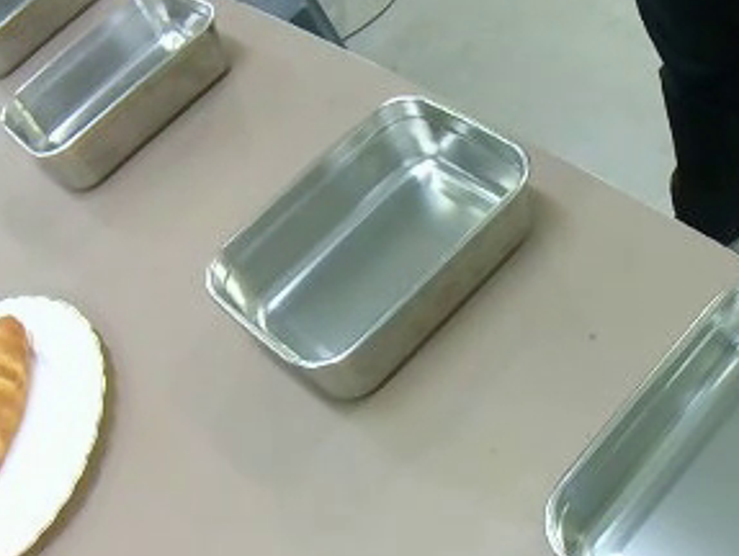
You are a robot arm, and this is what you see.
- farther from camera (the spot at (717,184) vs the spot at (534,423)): the spot at (717,184)
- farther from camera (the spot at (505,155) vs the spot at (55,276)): the spot at (55,276)
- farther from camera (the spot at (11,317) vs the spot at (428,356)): the spot at (11,317)
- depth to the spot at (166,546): 20.7 inches
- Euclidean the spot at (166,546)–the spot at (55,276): 10.4 inches
